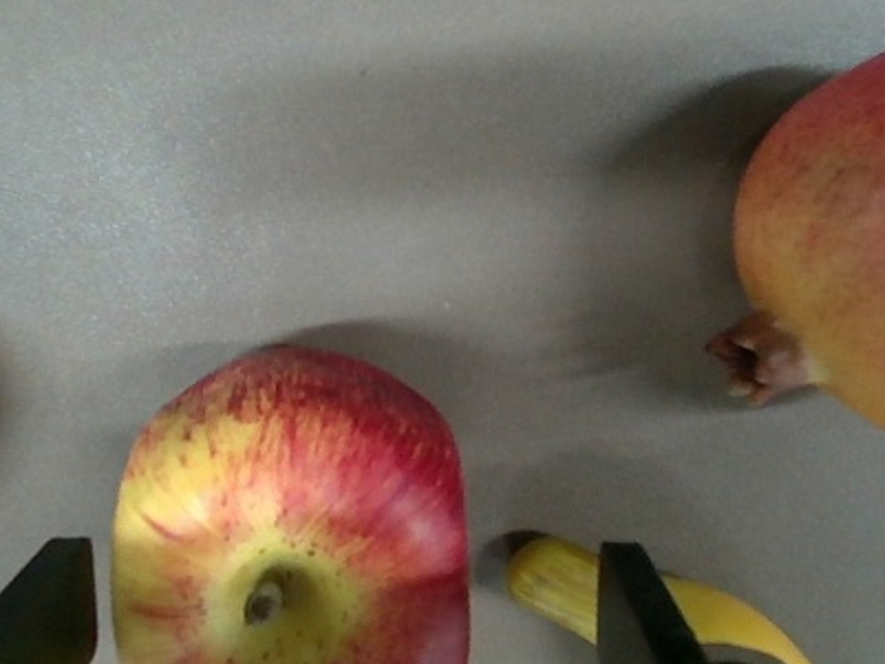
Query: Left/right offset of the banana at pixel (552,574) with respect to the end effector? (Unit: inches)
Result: 1.8 in right, more or less.
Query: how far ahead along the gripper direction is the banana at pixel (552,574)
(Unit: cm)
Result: 2.8 cm more.
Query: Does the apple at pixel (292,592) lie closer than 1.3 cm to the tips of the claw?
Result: No.
